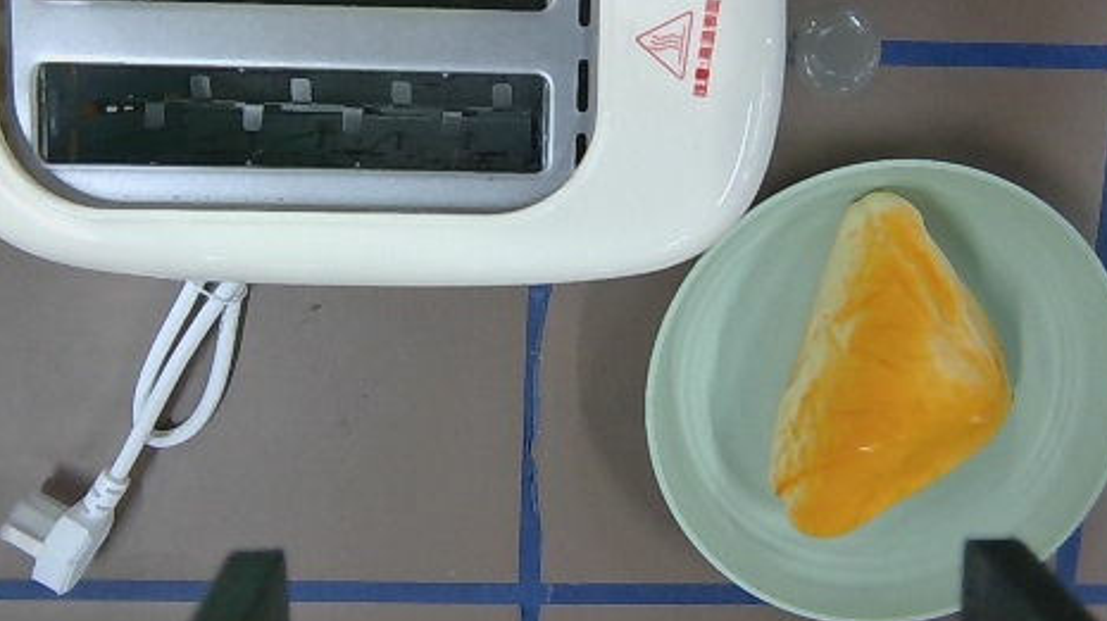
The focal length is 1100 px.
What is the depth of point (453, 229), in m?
0.283
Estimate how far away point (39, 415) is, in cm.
46.5
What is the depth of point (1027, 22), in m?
0.448
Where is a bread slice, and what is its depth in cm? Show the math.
Position in the image: (898, 393)
Endpoints: (779, 414), (973, 292)
Size in pixels = √((973 - 779)² + (414 - 292)²) = 229 px
True size ≈ 9.0 cm
Distance from the camera = focal length × true size / size in pixels = 1100 × 9.0 / 229 = 43.2 cm
